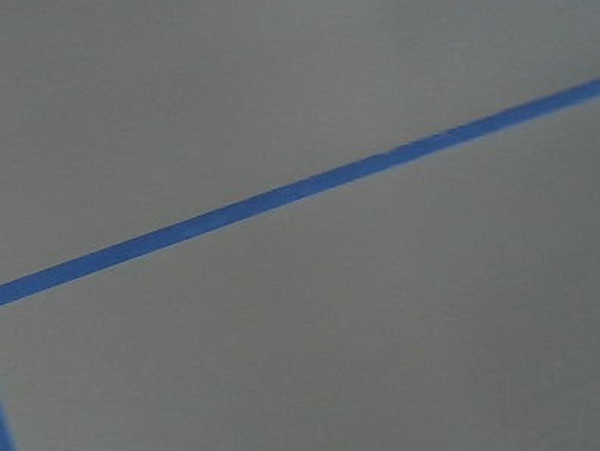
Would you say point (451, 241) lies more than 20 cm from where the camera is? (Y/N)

Y

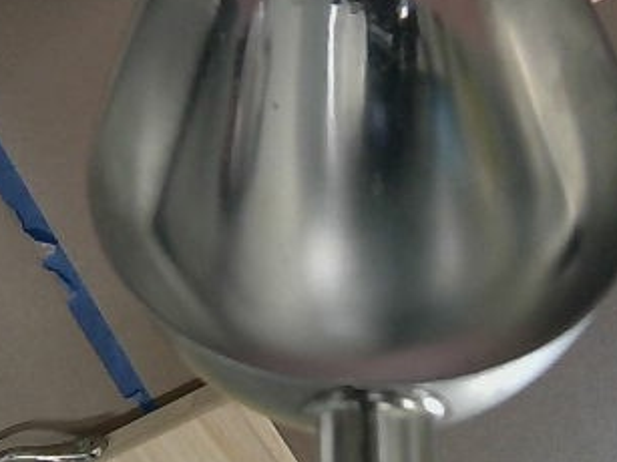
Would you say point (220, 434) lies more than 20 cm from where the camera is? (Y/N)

Y

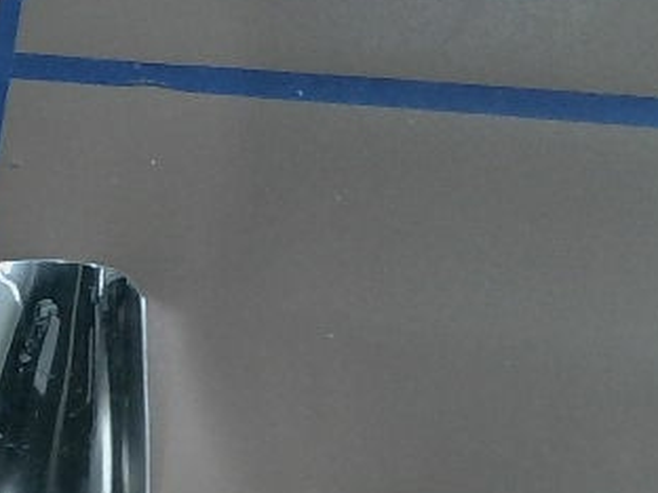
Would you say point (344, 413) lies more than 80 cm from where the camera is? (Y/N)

N

